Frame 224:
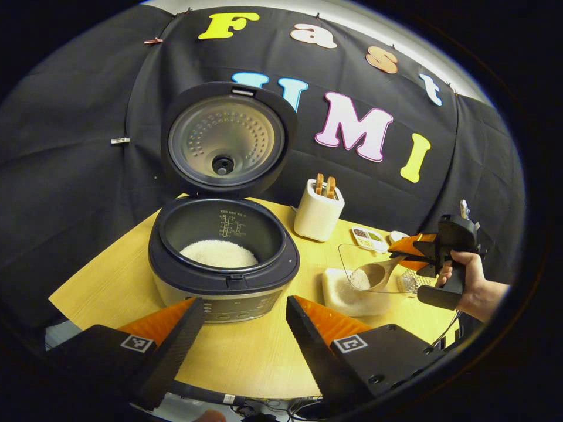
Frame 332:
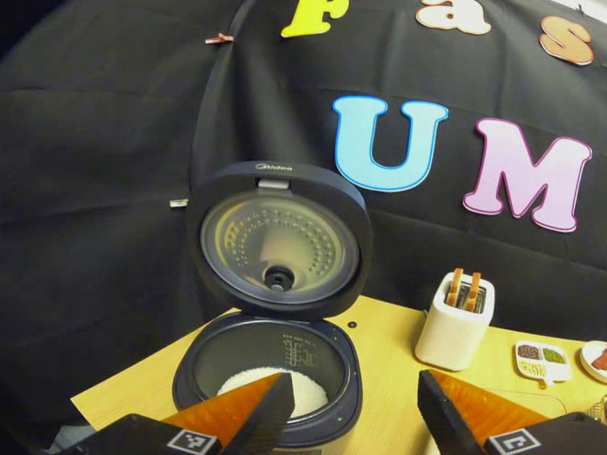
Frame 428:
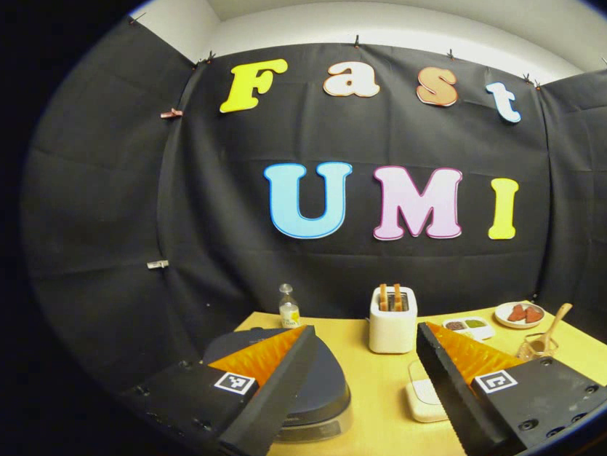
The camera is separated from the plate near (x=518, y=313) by 493 millimetres.
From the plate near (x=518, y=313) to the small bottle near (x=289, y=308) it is 800 millimetres.
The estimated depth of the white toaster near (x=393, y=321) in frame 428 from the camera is 503 millimetres.
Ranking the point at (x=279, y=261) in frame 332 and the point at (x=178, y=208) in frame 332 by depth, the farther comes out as the point at (x=178, y=208) in frame 332.
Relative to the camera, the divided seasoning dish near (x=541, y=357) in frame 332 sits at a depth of 413 millimetres.
